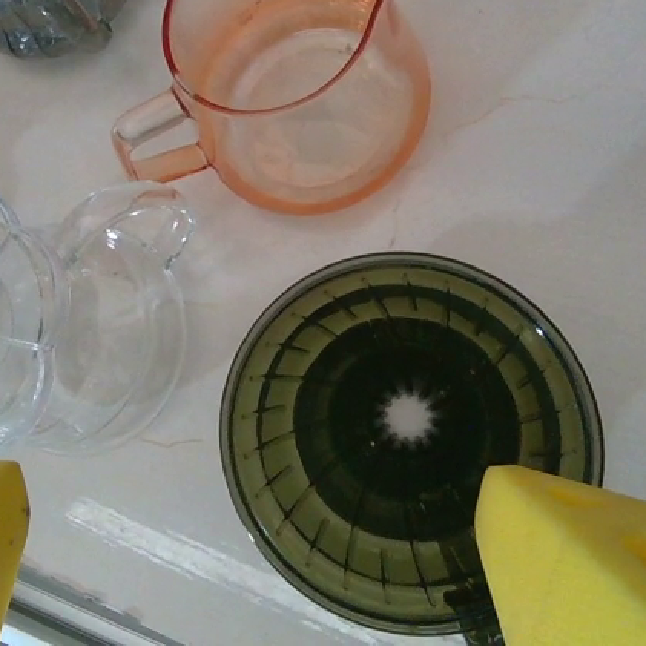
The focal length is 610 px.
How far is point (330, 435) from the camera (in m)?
0.221
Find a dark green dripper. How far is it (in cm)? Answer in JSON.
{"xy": [411, 431], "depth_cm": 24.5}
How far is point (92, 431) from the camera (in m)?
0.289
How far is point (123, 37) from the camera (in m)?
0.321
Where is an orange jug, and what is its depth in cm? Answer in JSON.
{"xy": [293, 79], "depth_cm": 28.7}
